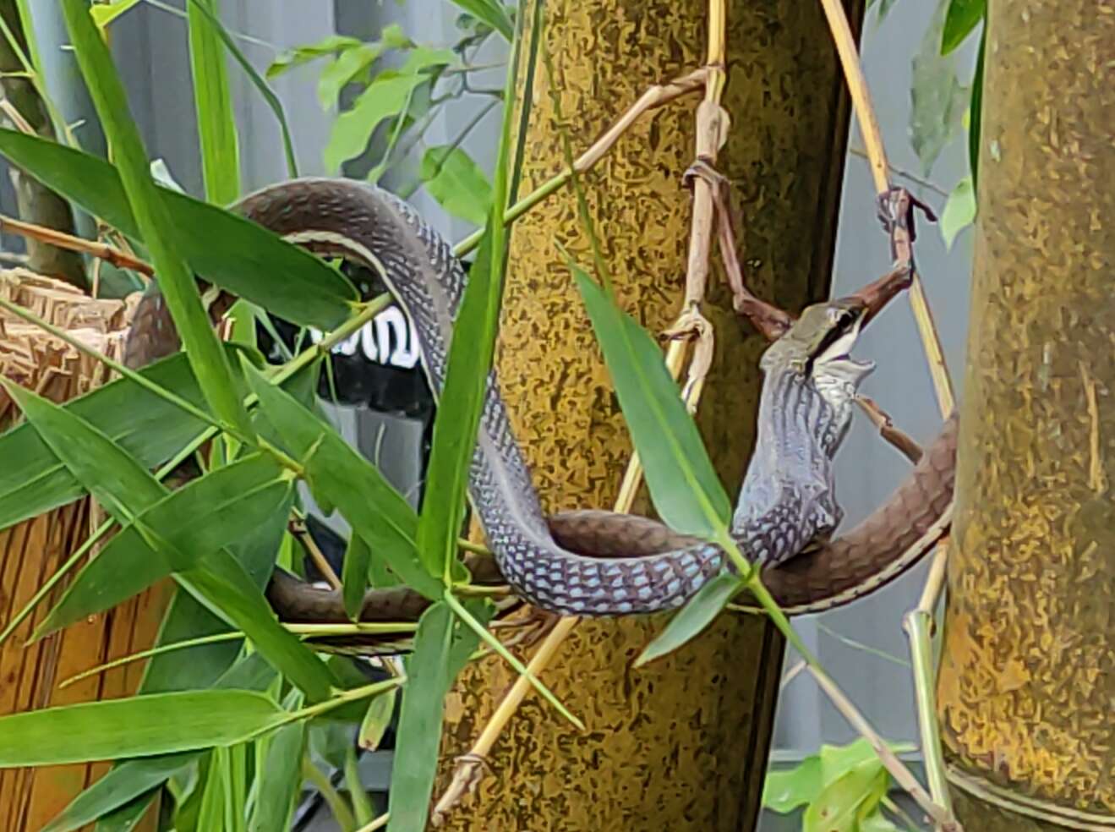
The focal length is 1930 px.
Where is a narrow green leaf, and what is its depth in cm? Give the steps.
Location: (467, 368)
Edge pixels: (436, 573), (516, 38)
Size in pixels = √((516 - 436)² + (573 - 38)²) = 541 px
Real size ≈ 16.3 cm
Distance from the camera = focal length × real size / size in pixels = 1930 × 16.3 / 541 = 58.1 cm
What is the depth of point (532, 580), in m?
0.628
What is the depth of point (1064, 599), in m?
0.530
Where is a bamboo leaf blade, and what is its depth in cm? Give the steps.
Location: (657, 419)
Edge pixels: (574, 265), (710, 535)
Size in pixels = √((710 - 574)² + (535 - 265)²) = 302 px
Real size ≈ 9.1 cm
Distance from the camera = focal length × real size / size in pixels = 1930 × 9.1 / 302 = 58.2 cm
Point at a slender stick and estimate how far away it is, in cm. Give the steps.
Location: (671, 357)
Edge pixels: (443, 820), (716, 0)
Size in pixels = √((716 - 443)² + (820 - 0)²) = 864 px
Real size ≈ 29.6 cm
Distance from the camera = focal length × real size / size in pixels = 1930 × 29.6 / 864 = 66.1 cm
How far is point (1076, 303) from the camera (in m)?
0.528
